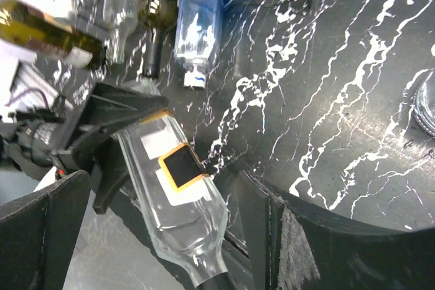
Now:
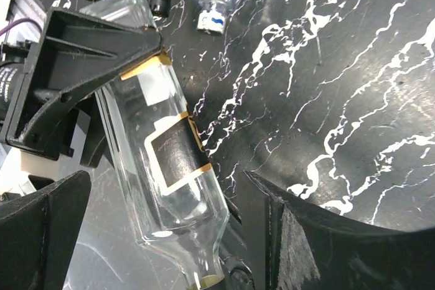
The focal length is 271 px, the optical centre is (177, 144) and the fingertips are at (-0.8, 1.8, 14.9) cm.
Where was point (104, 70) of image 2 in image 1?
[130, 115]
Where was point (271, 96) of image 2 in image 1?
[250, 134]
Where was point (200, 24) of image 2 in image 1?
[186, 82]
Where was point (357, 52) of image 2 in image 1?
[311, 94]
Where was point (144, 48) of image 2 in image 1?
[157, 104]
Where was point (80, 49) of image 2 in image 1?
[112, 104]
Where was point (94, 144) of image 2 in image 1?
[104, 194]
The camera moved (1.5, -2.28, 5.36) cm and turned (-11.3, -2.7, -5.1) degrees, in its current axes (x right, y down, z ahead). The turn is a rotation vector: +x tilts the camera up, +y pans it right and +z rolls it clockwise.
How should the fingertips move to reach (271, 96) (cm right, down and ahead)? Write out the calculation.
In image 1: (250, 134)
Lens distortion: small, but there's too little parallax to triangulate reliably
Estimated depth ≈ 34.0 cm
Right of the camera = (x − centre x) × depth / focal length = (271 − 177) × 34.0 / 271 = 11.8 cm
Down from the camera = (y − centre y) × depth / focal length = (96 − 144) × 34.0 / 271 = -6.0 cm
From the fingertips = (right, down, depth) − fingertips = (11.8, -6.0, 34.0) − (-0.8, 1.8, 14.9) = (12.6, -7.8, 19.1) cm
Is that point where the fingertips would close? no
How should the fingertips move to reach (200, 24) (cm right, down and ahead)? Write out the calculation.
In image 1: (186, 82)
Lens distortion: small
With the camera's turn undone = (186, 82) rotated by (11.3, 2.7, 5.1) degrees = (208, 24)
Parallax in x = 208 − 200 = 8 px, too small to triangulate
Estimated depth ≈ 31.5 cm
Right of the camera = (x − centre x) × depth / focal length = (200 − 177) × 31.5 / 271 = 2.7 cm
Down from the camera = (y − centre y) × depth / focal length = (24 − 144) × 31.5 / 271 = -13.9 cm
From the fingertips = (right, down, depth) − fingertips = (2.7, -13.9, 31.5) − (-0.8, 1.8, 14.9) = (3.5, -15.7, 16.6) cm
Is that point where the fingertips would close? no
